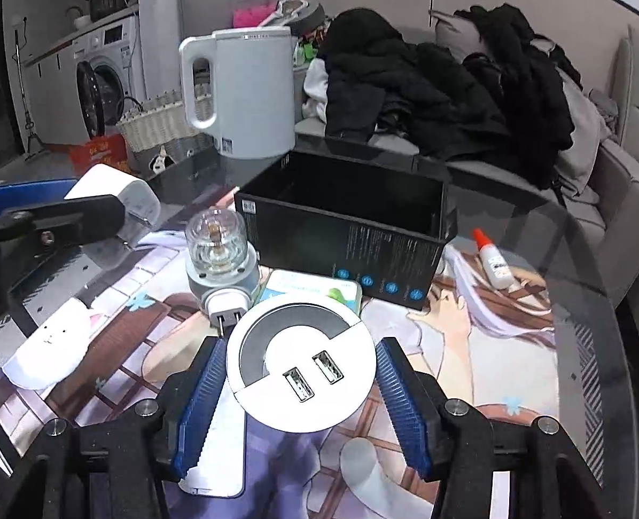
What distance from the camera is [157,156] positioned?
105.3 centimetres

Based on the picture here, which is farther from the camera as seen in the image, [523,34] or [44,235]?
[523,34]

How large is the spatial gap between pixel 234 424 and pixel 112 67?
1.671 m

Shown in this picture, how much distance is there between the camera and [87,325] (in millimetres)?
231

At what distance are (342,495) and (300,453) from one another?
0.037 m

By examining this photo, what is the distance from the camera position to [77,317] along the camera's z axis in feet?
0.775

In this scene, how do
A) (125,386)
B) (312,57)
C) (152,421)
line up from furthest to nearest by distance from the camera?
(312,57) → (125,386) → (152,421)

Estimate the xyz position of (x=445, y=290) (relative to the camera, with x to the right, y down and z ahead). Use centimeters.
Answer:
(11.8, 2.9, 29.0)

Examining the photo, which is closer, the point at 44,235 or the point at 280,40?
the point at 44,235

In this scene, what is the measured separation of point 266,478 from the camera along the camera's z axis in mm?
159

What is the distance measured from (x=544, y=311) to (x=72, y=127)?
2.613 meters

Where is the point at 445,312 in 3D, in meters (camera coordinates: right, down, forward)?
(0.111, 0.046, 0.269)

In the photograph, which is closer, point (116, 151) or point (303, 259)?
point (303, 259)

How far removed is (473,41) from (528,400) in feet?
3.594

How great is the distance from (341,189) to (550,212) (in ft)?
1.257

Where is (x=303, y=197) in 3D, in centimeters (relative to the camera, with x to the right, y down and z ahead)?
(-1.9, -7.2, 37.8)

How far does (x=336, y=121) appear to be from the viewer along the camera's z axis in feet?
2.712

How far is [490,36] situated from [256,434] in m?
1.167

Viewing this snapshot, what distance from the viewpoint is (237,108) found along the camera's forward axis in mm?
472

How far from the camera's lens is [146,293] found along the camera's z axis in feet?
0.880

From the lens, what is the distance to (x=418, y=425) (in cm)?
7.2

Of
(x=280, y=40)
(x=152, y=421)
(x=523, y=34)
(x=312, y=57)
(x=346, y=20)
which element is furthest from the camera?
(x=312, y=57)

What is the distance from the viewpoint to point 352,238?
0.821 feet
